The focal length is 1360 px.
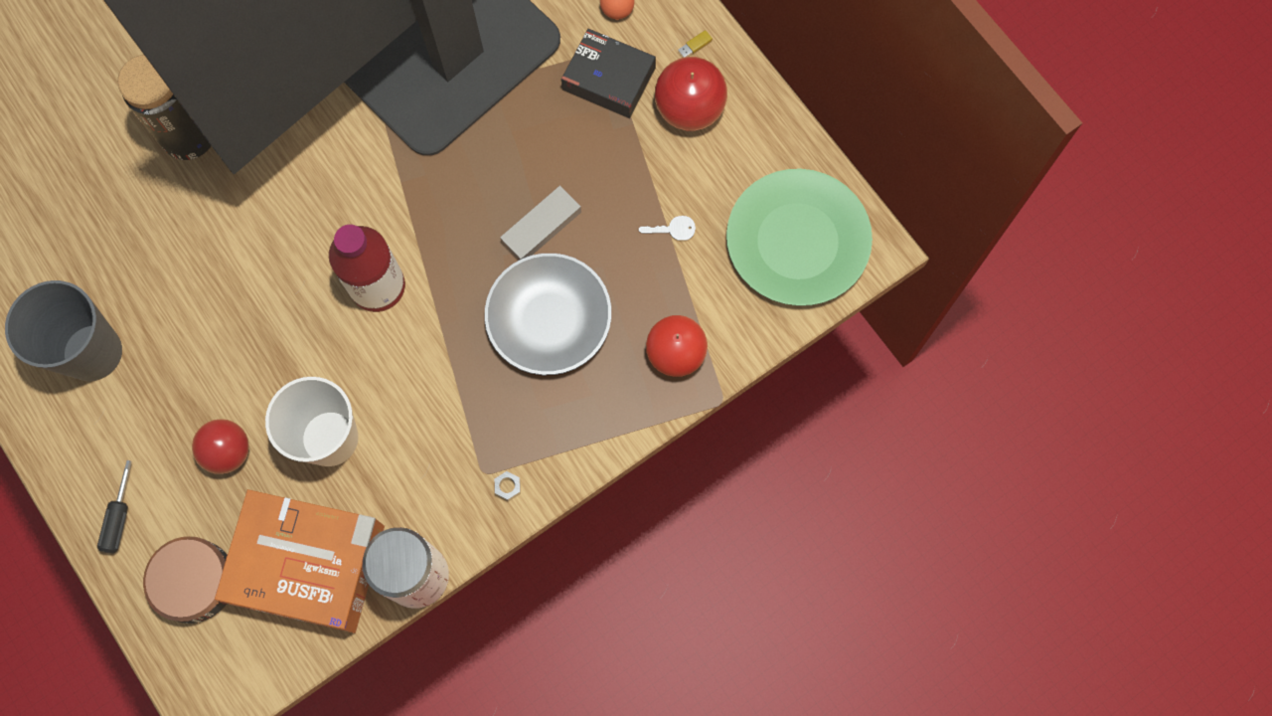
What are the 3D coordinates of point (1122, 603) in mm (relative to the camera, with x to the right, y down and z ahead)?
(731, 368, 2042)

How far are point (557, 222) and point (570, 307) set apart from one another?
9.5 cm

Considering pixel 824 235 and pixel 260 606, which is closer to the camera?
pixel 260 606

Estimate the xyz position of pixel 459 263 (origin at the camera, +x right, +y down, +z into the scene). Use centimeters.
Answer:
(-19.3, -10.4, 148.5)

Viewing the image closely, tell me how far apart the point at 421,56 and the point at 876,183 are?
2.044ft

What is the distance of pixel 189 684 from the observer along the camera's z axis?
1.37m

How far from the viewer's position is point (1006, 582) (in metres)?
2.05

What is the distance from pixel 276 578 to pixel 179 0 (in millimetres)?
557

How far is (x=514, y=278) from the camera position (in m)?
1.46

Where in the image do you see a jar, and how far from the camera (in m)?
[160,110], 1.403 m

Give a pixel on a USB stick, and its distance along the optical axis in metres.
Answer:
(696, 44), 1.545 metres

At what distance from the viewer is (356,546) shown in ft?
4.43

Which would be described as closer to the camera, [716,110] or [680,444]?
[716,110]

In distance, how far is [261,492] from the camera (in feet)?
4.48

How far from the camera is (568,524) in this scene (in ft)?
6.83

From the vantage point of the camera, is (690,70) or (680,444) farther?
(680,444)

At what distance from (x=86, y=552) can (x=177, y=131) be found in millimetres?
451

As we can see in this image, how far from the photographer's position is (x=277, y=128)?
138.8cm

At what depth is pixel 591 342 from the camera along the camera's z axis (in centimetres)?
144.5
